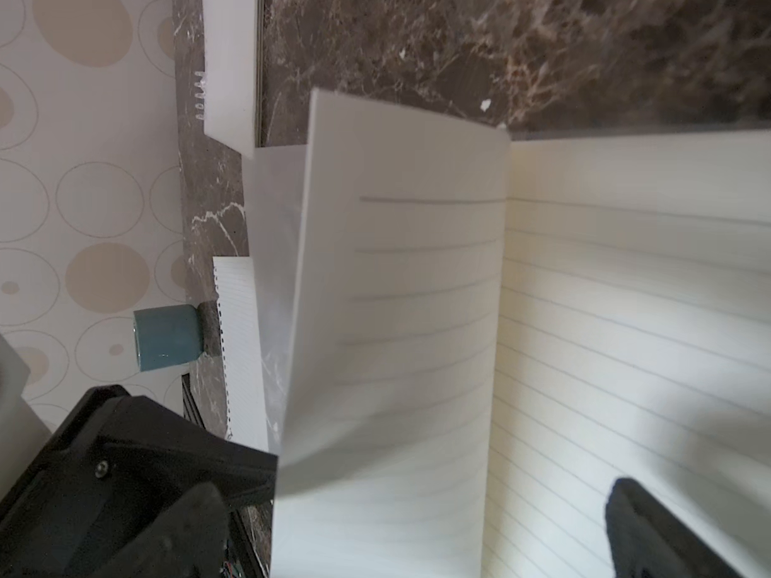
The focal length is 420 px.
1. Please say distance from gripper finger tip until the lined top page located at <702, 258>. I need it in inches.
3.3 inches
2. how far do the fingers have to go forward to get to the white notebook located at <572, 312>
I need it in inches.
1.6 inches
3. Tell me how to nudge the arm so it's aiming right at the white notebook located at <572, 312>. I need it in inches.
1.8 inches right and 0.8 inches up
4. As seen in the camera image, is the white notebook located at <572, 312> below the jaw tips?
no
